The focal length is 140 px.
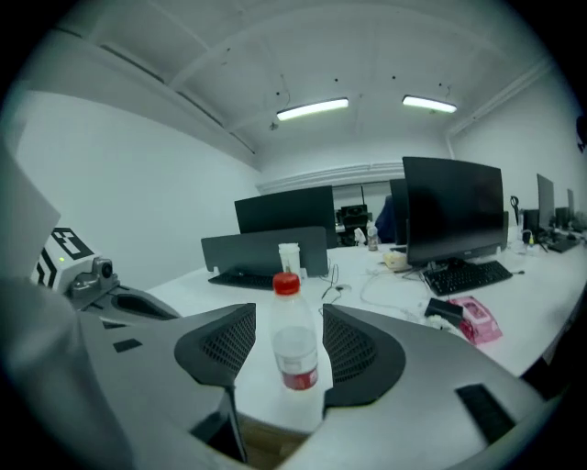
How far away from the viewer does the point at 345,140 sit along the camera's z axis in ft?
8.819

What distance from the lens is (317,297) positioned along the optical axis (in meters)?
0.492

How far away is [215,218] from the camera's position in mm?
1983

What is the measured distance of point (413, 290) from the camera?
1.292 ft

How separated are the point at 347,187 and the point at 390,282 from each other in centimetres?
287.0

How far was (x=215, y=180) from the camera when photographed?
6.635 feet

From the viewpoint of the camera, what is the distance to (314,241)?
0.637 metres

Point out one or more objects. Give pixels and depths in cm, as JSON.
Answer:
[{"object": "bottle", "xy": [296, 358], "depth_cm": 13.8}]

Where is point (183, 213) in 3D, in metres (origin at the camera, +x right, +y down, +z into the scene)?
(-1.348, -0.270, 1.491)

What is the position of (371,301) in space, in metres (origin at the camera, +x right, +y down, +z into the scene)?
(0.272, 0.227, 0.407)

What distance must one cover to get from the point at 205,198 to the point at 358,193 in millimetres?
2994

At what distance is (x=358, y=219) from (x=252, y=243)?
2545mm

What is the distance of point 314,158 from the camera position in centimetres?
292.1

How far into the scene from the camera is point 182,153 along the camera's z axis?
146.5 cm

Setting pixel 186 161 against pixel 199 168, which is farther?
pixel 199 168

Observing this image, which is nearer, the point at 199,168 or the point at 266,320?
the point at 266,320

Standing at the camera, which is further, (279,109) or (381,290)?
(279,109)

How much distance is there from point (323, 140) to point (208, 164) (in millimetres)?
2500
